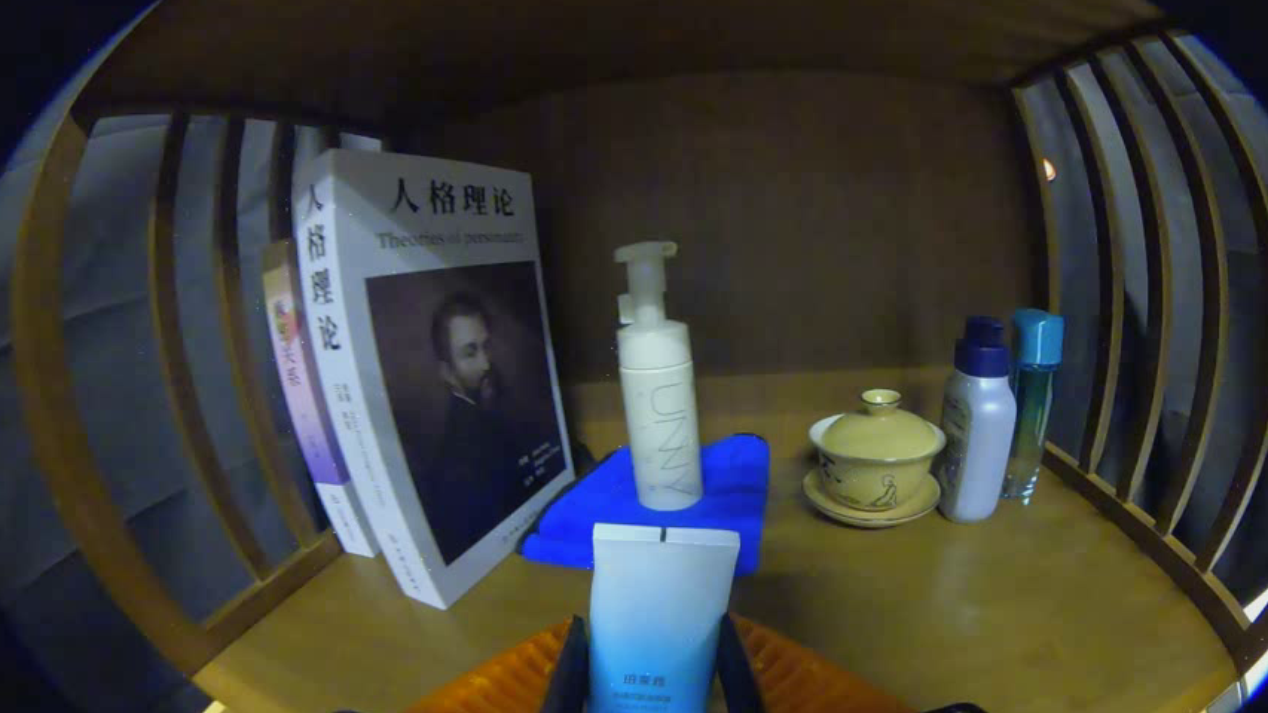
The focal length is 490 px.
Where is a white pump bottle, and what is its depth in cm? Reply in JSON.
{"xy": [657, 382], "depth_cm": 26.5}
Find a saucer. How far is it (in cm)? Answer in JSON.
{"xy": [876, 520], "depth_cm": 24.9}
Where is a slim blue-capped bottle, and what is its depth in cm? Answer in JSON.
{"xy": [1033, 398], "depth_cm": 23.4}
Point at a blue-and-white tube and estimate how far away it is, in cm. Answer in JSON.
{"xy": [650, 675], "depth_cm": 11.6}
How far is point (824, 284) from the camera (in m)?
0.33
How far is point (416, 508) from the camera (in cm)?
21.7
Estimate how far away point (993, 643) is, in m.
0.16
